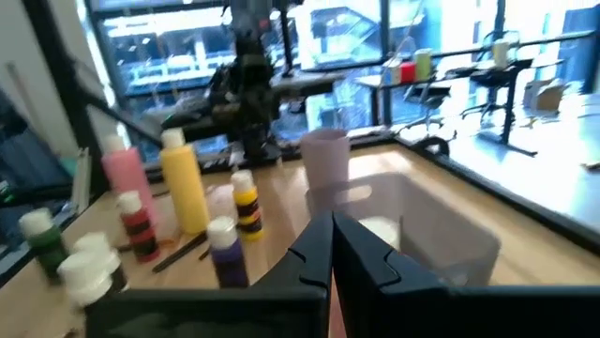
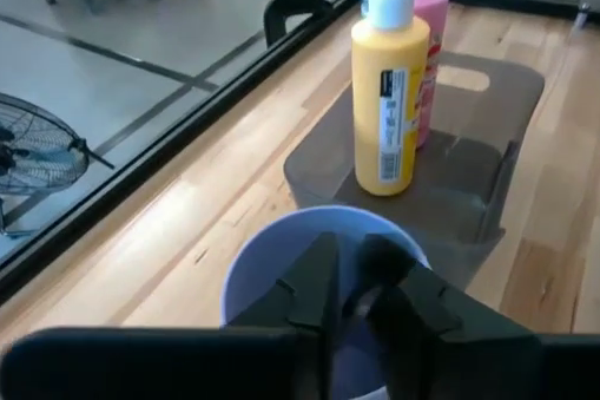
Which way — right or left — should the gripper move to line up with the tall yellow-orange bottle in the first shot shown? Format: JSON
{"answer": "left"}
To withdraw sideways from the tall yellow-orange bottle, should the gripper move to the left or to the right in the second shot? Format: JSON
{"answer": "left"}
